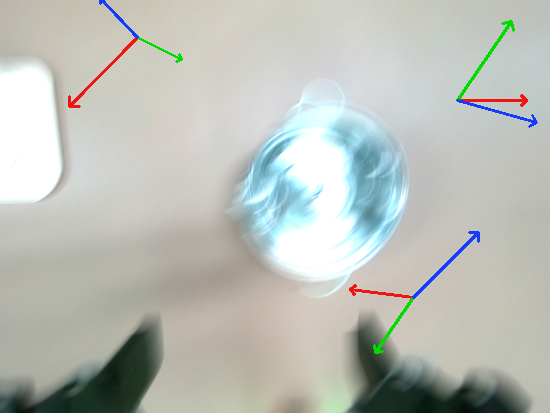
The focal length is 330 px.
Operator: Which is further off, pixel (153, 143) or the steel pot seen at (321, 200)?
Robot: Pixel (153, 143)
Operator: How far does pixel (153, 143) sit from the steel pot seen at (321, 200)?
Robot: 35.2 cm
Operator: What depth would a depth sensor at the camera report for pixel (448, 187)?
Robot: 64.4 cm
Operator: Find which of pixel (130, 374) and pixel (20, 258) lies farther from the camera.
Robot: Pixel (20, 258)
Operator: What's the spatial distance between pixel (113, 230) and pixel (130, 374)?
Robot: 58.1 cm
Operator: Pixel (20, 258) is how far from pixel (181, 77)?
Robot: 46.9 cm
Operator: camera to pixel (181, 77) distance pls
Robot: 60.5 cm
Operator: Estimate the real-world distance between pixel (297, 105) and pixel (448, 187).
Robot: 33.3 cm
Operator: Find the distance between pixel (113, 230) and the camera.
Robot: 63.9 cm
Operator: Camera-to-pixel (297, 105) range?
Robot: 58.5 cm
